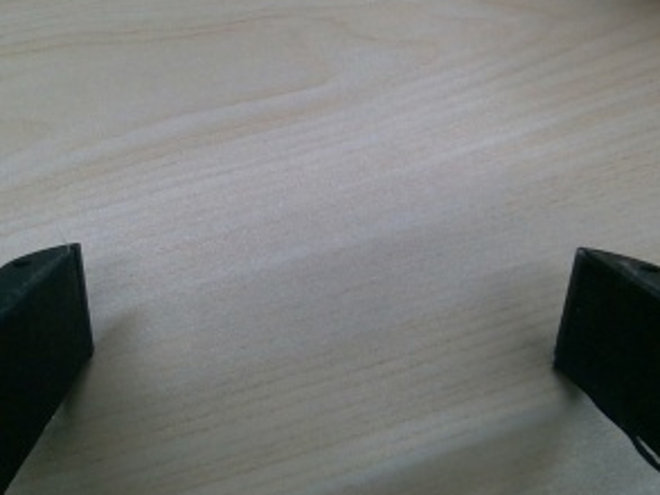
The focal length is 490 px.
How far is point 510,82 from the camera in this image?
13.6cm

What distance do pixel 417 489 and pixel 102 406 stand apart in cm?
6.2

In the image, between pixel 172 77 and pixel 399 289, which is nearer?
pixel 399 289

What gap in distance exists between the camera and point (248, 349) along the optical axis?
0.325ft

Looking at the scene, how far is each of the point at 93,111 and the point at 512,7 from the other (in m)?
0.124

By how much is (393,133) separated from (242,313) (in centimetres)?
6.0

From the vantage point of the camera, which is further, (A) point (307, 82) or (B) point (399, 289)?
(A) point (307, 82)

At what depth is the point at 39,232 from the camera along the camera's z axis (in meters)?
0.106

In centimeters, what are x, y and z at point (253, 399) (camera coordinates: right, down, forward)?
(-1.5, 3.0, 9.5)

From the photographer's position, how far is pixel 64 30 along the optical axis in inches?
5.23

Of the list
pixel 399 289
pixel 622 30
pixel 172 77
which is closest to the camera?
pixel 399 289

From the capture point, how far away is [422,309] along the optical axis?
0.349ft

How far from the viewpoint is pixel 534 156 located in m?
0.126

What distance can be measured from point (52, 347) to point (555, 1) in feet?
0.533

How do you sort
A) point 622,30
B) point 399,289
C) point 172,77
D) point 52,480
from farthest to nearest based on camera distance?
1. point 622,30
2. point 172,77
3. point 399,289
4. point 52,480

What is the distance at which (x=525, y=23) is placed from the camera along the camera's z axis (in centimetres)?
14.7

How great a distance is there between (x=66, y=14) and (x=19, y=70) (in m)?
0.024

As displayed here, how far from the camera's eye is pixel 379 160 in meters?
0.122

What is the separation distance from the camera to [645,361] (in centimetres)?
7.5

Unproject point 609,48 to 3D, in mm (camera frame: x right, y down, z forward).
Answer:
(78, -56, 145)

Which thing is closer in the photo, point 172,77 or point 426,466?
point 426,466

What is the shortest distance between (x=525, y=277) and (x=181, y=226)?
0.255ft

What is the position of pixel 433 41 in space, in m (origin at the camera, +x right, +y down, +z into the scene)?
(0.029, -0.058, 0.141)
